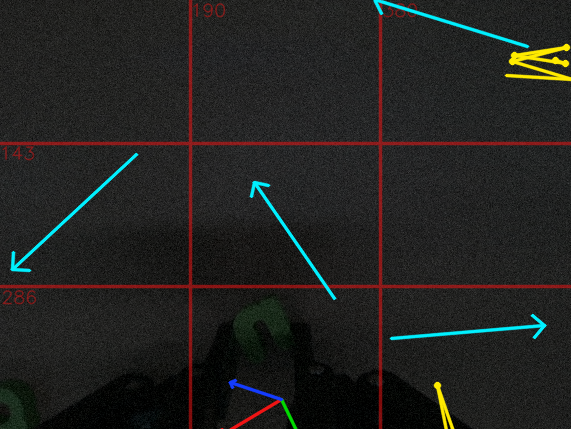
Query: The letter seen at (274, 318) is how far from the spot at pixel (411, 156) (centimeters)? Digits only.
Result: 9.2
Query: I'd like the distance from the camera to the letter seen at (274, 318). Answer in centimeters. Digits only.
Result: 14.6
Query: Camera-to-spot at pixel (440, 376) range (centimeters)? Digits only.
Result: 15.7
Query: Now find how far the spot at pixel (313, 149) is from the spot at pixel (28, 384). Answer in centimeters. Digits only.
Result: 16.3
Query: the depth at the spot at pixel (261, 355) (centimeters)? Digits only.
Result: 14.8
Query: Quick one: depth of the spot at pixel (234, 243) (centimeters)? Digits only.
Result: 15.1
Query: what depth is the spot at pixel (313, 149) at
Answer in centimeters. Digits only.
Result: 15.1
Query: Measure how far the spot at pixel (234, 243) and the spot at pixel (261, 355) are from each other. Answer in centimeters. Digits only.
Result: 5.0
